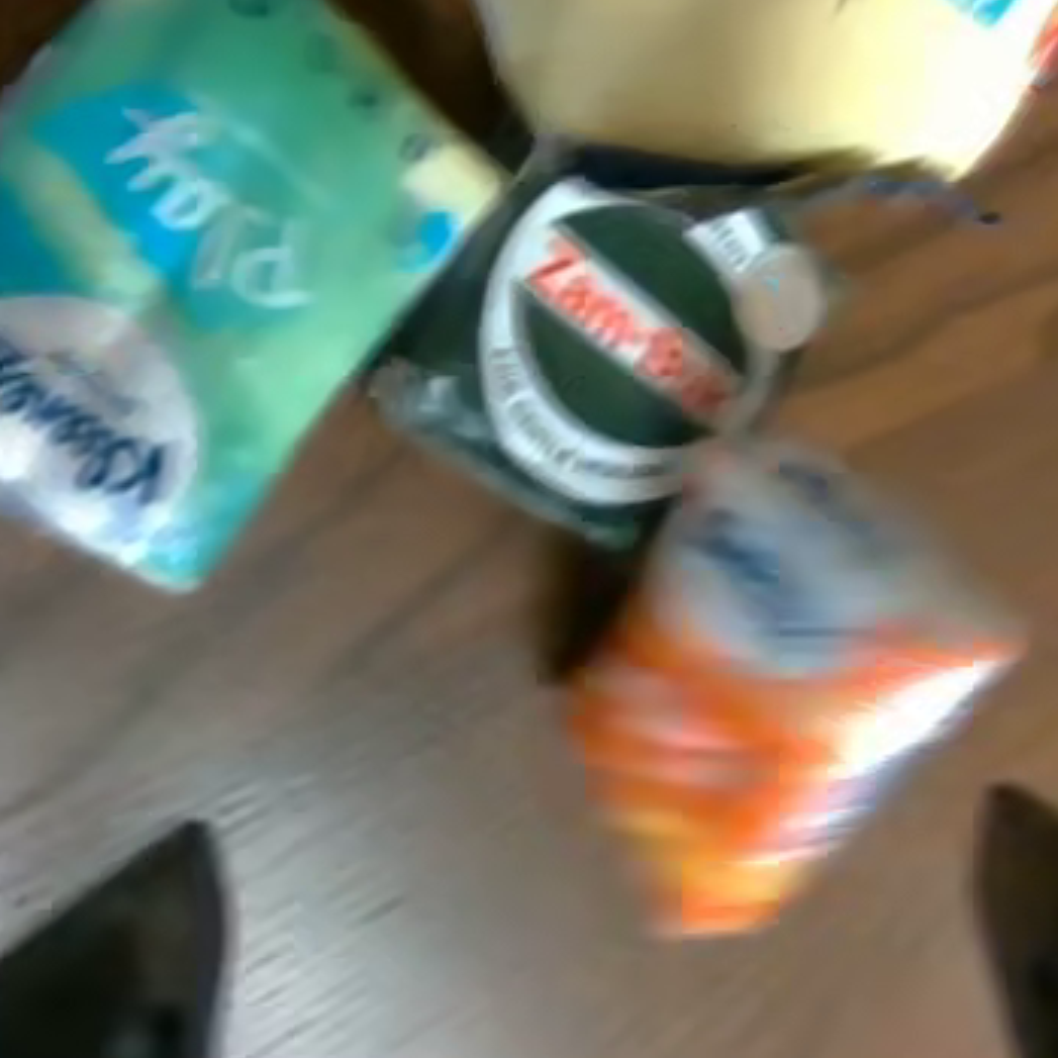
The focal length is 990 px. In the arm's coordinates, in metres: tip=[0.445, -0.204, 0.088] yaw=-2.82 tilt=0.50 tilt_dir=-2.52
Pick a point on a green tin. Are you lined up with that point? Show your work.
Green tin: at (632, 350)
Going straight down, the gripper lands at: (335, 593)
Error right in the image ~ 0.043 m
Error up in the image ~ 0.044 m
Image right, in the arm's axes = (cos(yaw), sin(yaw)) = (cos(-2.82), sin(-2.82)) = (-0.949, -0.316)
Image up, in the arm's axes = (-sin(yaw), cos(yaw)) = (0.316, -0.949)
Move = error right * image right + error up * image up = 0.043 * (-0.949, -0.316) + 0.044 * (0.316, -0.949) = (-0.027, -0.055) m
Goal = tip + move = (0.445, -0.204) + (-0.027, -0.055) = (0.418, -0.259) m
Length of the move = sqrt((-0.027)**2 + (-0.055)**2) = 0.061 m
Lined up (within 0.02 m)? 0.061 >= 0.02, so no
